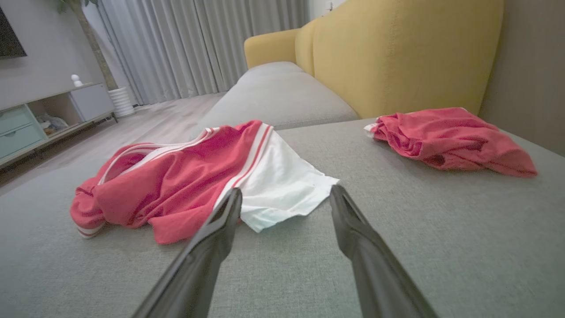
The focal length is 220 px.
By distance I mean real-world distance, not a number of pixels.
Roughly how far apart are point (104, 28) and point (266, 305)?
4.577m

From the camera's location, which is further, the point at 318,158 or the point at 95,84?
the point at 95,84

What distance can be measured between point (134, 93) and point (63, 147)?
1.853 m

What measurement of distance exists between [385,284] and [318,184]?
20.5 centimetres

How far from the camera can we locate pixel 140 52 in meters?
3.311

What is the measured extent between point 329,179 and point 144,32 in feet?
13.831

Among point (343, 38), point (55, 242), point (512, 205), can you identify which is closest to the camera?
point (512, 205)

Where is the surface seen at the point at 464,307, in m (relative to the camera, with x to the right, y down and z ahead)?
(0.130, 0.093, 0.149)

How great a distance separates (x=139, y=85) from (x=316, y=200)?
171.85 inches

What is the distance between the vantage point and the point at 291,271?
0.187m

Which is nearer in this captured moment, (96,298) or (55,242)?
(96,298)

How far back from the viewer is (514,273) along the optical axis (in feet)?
0.528

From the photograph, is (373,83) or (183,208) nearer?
(183,208)

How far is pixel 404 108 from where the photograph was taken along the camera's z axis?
23.02 inches

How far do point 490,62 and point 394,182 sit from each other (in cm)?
56.4

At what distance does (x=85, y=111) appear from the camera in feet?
7.473

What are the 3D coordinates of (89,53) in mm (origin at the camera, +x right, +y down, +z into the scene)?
(-2575, -1641, 2768)

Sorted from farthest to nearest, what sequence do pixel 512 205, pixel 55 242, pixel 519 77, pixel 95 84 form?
pixel 95 84
pixel 519 77
pixel 55 242
pixel 512 205

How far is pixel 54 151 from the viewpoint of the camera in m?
2.071

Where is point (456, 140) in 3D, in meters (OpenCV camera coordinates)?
(0.197, -0.041, 0.243)

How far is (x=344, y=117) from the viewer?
0.665 metres

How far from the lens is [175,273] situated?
6.3 cm

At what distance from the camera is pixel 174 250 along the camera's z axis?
0.220 metres
